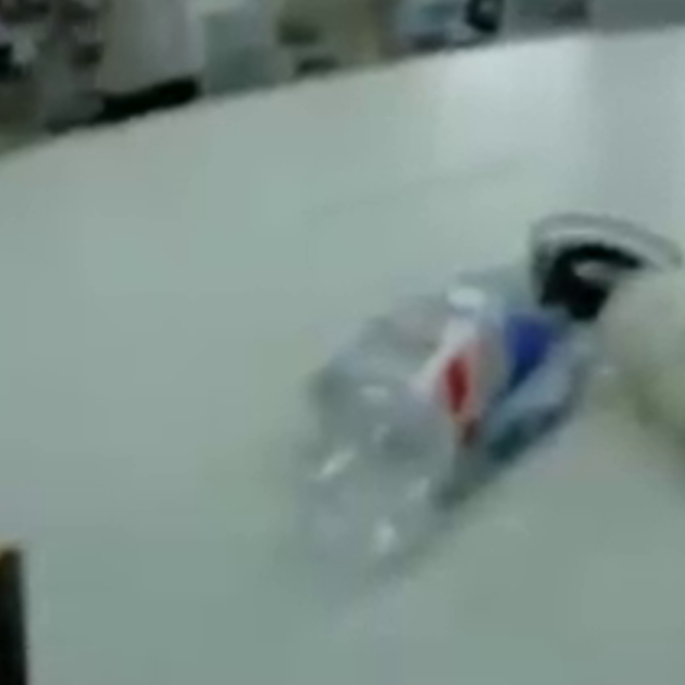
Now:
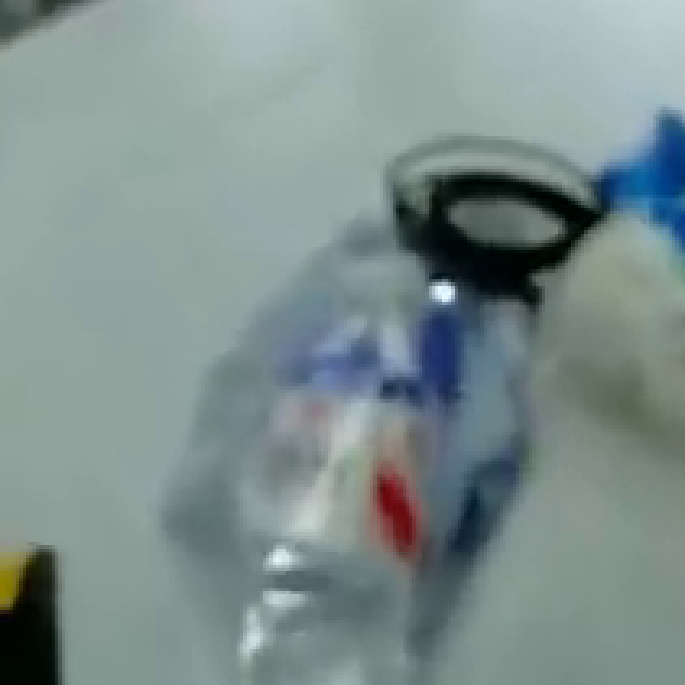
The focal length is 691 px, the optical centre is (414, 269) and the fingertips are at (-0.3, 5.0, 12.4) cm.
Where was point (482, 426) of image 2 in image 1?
[541, 391]
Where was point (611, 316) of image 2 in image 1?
[642, 328]
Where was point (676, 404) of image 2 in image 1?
[671, 394]
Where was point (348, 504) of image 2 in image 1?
[427, 370]
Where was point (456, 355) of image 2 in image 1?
[540, 351]
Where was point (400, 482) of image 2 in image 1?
[466, 367]
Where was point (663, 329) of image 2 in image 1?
[673, 339]
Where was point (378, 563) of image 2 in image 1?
[436, 415]
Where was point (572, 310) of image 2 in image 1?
[617, 322]
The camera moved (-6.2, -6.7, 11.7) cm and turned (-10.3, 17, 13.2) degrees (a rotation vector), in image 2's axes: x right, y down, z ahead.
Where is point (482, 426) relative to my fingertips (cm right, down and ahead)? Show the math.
In image 1: (541, 391)
Lens distortion: small
Corrected for the turn = (541, 391) rotated by (10.3, -17, -13.2) degrees = (345, 257)
Shift in y = 257 - 426 = -169 px
Pixels from centre = 257 - 269 = -12 px
Depth = (focal length * move down - pixels from centre * move ahead) / shift = (691 * (-6.7) - (-12) * 11.7) / (-169) = (-4629.7 - (-140.4)) / (-169) = -4489.3 / (-169) = 26.6 cm
Right of the camera ~ 2.6 cm
Down from the camera ~ 6.2 cm
Offset = (right, down, depth) - fingertips = (2.6, 6.2, 26.6) - (-0.3, 5.0, 12.4) = (2.9, 1.2, 14.2) cm
Between the fingers? no
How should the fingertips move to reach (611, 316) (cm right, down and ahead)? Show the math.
In image 1: (642, 328)
Lens distortion: small
Corrected for the turn = (642, 328) rotated by (10.3, -17, -13.2) degrees = (424, 175)
Shift in x = 424 - 611 = -187 px
Pixels from centre = 424 - 414 = 10 px
Depth = (focal length * move right - pixels from centre * move ahead) / shift = (691 * (-6.2) - 10 * 11.7) / (-187) = (-4284.2 - 117) / (-187) = -4401.2 / (-187) = 23.5 cm
Right of the camera ~ 6.9 cm
Down from the camera ~ 1.6 cm
Offset = (right, down, depth) - fingertips = (6.9, 1.6, 23.5) - (-0.3, 5.0, 12.4) = (7.2, -3.4, 11.1) cm
Between the fingers? no
